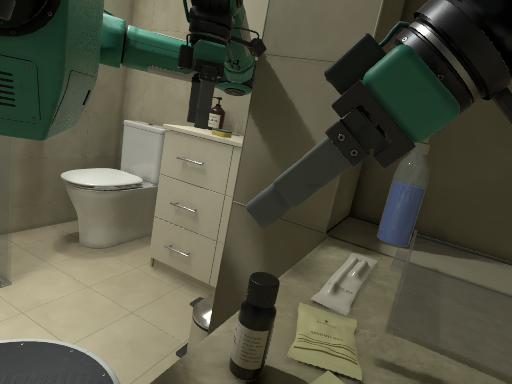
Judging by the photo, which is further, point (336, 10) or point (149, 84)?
point (149, 84)

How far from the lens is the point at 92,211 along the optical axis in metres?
2.03

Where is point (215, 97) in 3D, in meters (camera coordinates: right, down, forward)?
(-0.243, -0.567, 2.037)

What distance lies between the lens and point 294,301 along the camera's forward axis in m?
0.40

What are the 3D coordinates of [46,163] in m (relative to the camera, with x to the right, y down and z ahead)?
(-1.364, -0.186, 2.213)

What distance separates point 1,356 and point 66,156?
5.579 ft

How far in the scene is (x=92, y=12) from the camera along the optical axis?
1.935ft

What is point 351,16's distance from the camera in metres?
0.61

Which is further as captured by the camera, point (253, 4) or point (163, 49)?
point (253, 4)

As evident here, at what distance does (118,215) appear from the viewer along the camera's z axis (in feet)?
7.08

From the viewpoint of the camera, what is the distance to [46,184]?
7.383 ft

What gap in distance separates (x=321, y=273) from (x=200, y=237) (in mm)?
1405

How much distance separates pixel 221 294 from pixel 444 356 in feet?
1.78

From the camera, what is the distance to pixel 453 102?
0.553 ft

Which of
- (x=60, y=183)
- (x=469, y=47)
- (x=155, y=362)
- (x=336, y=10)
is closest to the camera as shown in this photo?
(x=469, y=47)

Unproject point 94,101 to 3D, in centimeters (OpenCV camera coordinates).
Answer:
(-113.7, -63.7, 239.2)

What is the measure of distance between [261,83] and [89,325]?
51.93 inches

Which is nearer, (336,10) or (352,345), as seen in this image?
(352,345)

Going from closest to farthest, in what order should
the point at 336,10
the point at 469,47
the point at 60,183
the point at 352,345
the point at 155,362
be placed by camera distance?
the point at 469,47
the point at 352,345
the point at 336,10
the point at 155,362
the point at 60,183

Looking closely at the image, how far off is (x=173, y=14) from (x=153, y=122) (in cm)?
74.5

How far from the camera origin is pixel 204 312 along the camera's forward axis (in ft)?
4.01

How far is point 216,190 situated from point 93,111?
1279 millimetres

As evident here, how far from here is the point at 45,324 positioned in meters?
1.42
